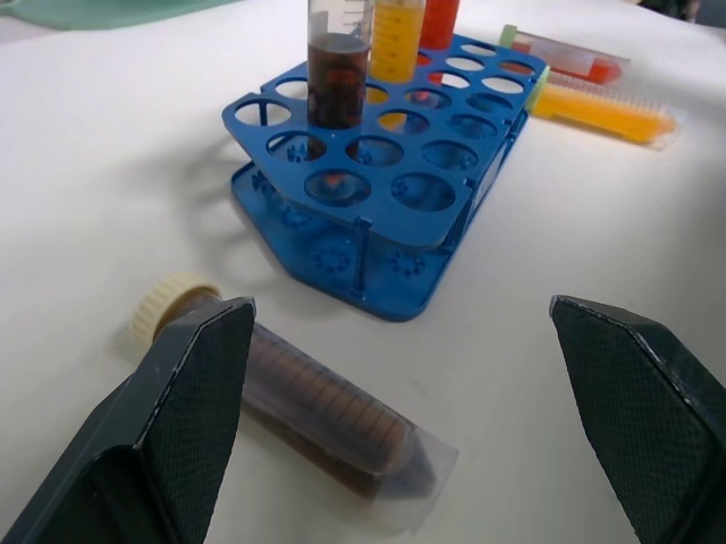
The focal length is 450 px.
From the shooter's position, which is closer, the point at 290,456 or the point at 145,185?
the point at 290,456

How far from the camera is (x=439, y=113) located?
25.0 cm

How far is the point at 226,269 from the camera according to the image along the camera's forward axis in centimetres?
21.5

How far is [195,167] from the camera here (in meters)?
0.27

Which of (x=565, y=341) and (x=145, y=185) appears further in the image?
(x=145, y=185)

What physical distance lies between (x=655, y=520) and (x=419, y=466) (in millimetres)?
97

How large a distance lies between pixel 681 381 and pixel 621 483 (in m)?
0.03

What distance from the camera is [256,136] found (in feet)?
0.71

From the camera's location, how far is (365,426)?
138 mm

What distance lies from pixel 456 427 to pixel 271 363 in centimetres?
7.3

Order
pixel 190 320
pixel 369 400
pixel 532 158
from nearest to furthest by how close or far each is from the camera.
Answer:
1. pixel 190 320
2. pixel 369 400
3. pixel 532 158

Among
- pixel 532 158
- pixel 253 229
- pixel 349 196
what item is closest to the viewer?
pixel 349 196

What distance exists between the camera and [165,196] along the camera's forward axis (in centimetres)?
24.7

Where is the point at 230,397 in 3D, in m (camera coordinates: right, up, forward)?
(-0.026, -0.024, 0.085)

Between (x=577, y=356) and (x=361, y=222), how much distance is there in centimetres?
10.4

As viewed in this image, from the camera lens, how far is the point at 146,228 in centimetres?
22.9

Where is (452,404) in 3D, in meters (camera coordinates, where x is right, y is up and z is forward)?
(0.034, -0.052, 0.175)

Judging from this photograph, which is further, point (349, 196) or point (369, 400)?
point (349, 196)

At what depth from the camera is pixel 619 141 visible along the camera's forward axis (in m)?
0.35

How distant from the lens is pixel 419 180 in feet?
0.68

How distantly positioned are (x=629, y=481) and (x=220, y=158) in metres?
0.27

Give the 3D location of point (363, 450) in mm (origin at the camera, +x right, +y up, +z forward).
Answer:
(-1, -54, 135)

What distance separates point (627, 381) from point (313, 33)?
0.626ft
